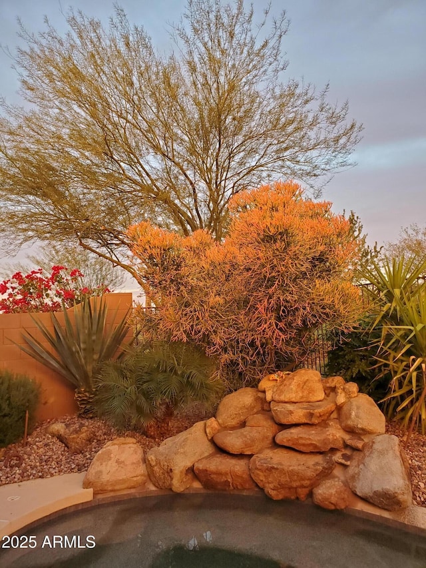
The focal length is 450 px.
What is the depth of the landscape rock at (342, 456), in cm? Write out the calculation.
Edge pixels: (331, 454), (353, 454)
Physical span ≈ 21.8 cm
Span in the image = 353 - 331 = 22 px
Depth = focal length * physical span / span in the image = 450 * 21.8 / 22 = 445.9 cm
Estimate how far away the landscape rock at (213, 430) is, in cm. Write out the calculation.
Edge pixels: (206, 420), (215, 434)
Physical span ≈ 19.2 cm
Span in the image = sqrt((215 - 206)^2 + (434 - 420)^2) = 17 px
Depth = focal length * physical span / span in the image = 450 * 19.2 / 17 = 508.2 cm
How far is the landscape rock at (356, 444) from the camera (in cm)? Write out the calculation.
Edge pixels: (344, 438), (363, 447)
Physical span ≈ 20.8 cm
Span in the image = sqrt((363 - 344)^2 + (447 - 438)^2) = 21 px
Depth = focal length * physical span / span in the image = 450 * 20.8 / 21 = 445.7 cm
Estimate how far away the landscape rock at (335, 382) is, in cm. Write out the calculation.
Edge pixels: (322, 385), (344, 380)
Physical span ≈ 26.5 cm
Span in the image = sqrt((344 - 322)^2 + (385 - 380)^2) = 23 px
Depth = focal length * physical span / span in the image = 450 * 26.5 / 23 = 518.5 cm
